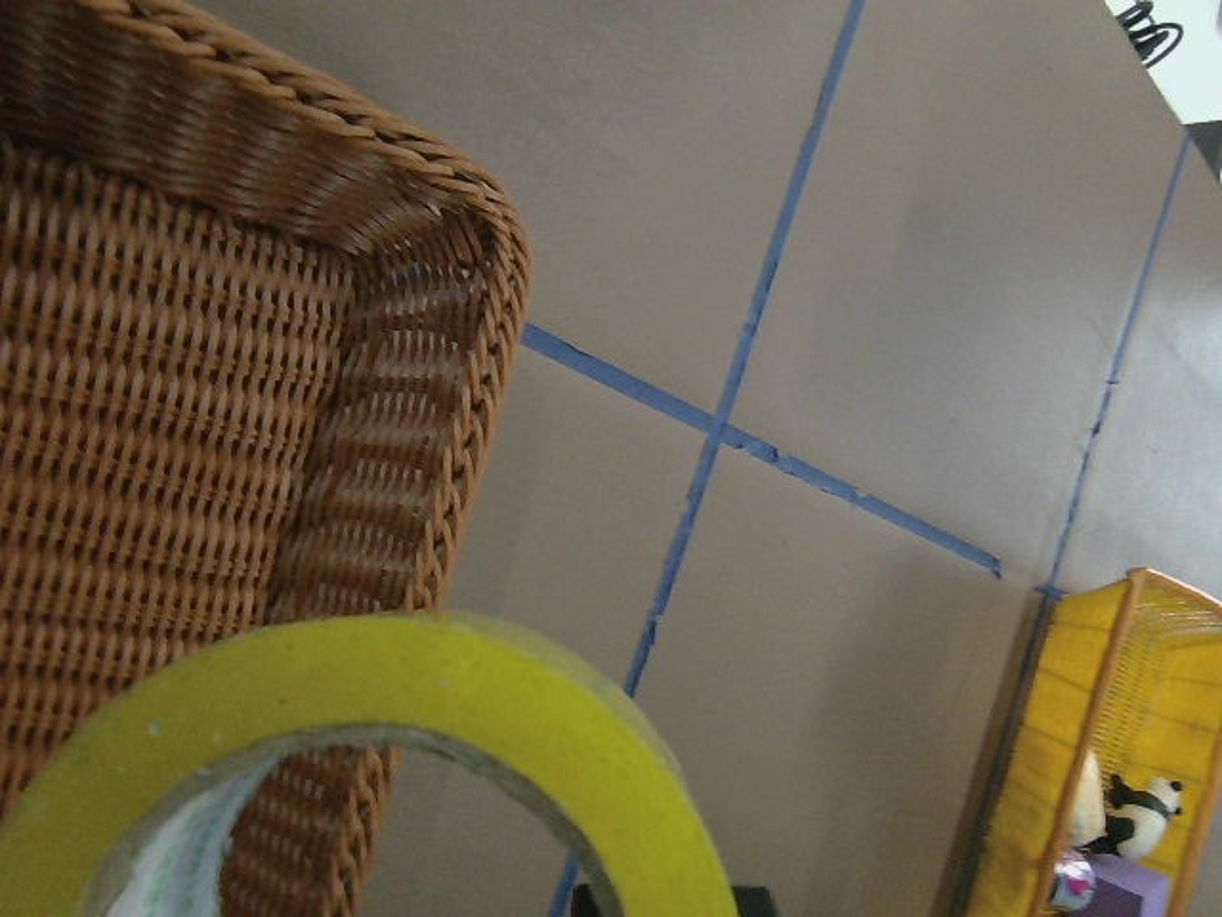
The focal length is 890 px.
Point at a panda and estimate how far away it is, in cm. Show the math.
Position in the image: (1138, 816)
Edges: (1123, 857), (1152, 778)
Span in pixels = sqrt((1152 - 1123)**2 + (857 - 778)**2) = 84 px
Physical span ~ 7.6 cm
Depth = focal length * physical span / span in pixels = 890 * 7.6 / 84 = 80.5 cm
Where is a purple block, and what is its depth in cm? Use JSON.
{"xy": [1131, 889], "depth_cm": 74.3}
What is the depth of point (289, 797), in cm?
30.8
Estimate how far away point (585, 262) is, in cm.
39.8
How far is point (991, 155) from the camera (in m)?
0.57
